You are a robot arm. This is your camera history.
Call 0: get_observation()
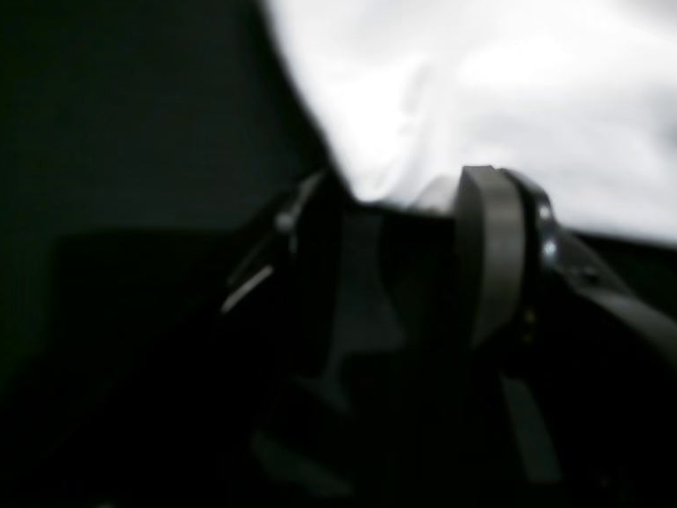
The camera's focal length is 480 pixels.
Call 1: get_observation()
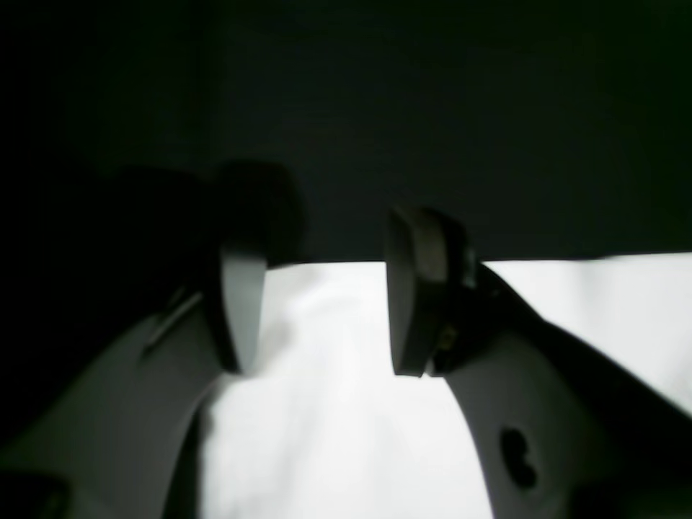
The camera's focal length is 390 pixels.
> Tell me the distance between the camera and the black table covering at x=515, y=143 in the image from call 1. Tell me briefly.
Its depth is about 21.2 centimeters.
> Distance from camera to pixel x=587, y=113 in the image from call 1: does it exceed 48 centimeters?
no
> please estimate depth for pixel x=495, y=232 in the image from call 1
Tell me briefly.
It's about 20.2 centimeters away.
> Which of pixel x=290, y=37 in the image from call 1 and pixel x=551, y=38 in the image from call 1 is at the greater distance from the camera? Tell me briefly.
Probably pixel x=551, y=38 in the image from call 1.
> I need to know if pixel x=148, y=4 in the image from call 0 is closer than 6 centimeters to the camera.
no
